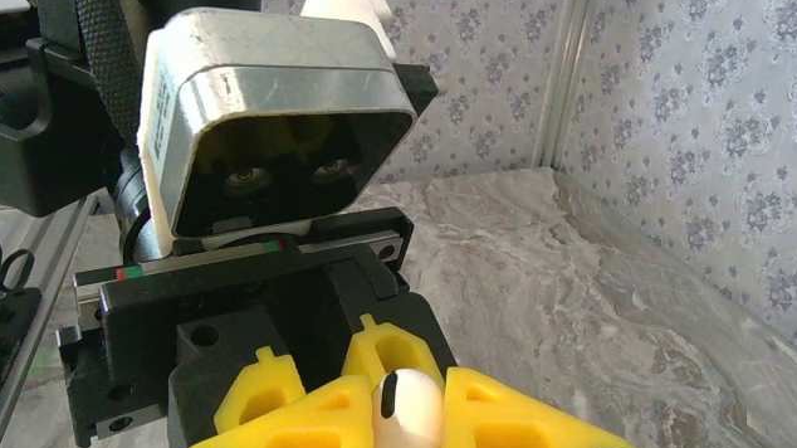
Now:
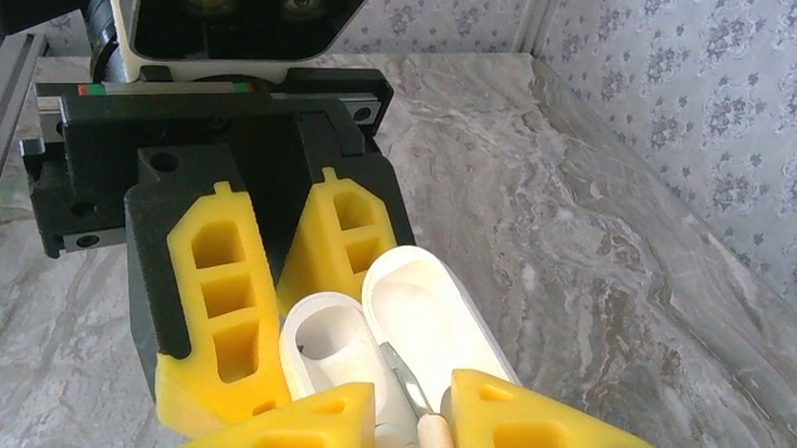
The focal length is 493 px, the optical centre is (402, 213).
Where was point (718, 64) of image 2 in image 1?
[742, 162]
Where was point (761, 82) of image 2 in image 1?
[791, 176]
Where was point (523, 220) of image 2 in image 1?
[565, 340]
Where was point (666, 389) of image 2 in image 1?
out of view
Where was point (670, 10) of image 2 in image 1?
[681, 115]
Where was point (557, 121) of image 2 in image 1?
[587, 231]
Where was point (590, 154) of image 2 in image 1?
[626, 262]
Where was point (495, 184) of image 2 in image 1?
[531, 303]
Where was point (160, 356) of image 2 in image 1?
moved
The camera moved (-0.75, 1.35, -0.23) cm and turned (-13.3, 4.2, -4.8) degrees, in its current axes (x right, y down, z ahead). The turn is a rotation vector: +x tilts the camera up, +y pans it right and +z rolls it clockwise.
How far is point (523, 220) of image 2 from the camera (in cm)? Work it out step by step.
Match in image 1: (565, 340)
Lens distortion: small
Corrected for the turn = (565, 340) rotated by (13.3, -4.2, 4.8) degrees = (515, 233)
Shift in y = 233 - 220 = 13 px
Pixels from centre = 233 - 213 = 20 px
Depth = (focal length × move down - pixels from centre × move ahead) / shift = (493 × 1.35 - 20 × (-0.23)) / 13 = (665.55 - (-4.6)) / 13 = 670.15 / 13 = 51.5 cm
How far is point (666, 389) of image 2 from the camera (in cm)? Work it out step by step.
Match in image 1: out of view, so can't triangulate
Estimated depth ≈ 39.4 cm
